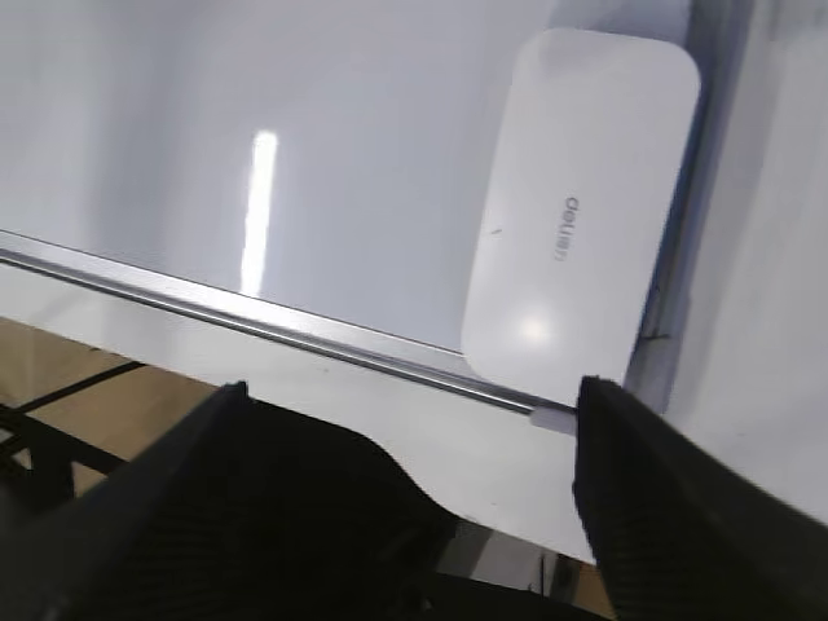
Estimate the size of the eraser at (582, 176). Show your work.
True span ≈ 13.1 cm
Edges: (529, 392), (618, 36)
Apparent span = √((618 − 529)² + (392 − 36)²) = 367 px
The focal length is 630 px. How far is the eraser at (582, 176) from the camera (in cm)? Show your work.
Distance from the camera = focal length × true span ÷ apparent span = 630 × 13.1 ÷ 367 = 22.5 cm
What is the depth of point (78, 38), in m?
0.319
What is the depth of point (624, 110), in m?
0.216
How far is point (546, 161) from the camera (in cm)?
22.5
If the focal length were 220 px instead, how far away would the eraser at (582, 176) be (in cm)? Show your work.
Distance from the camera = focal length × true span ÷ apparent span = 220 × 13.1 ÷ 367 = 7.9 cm
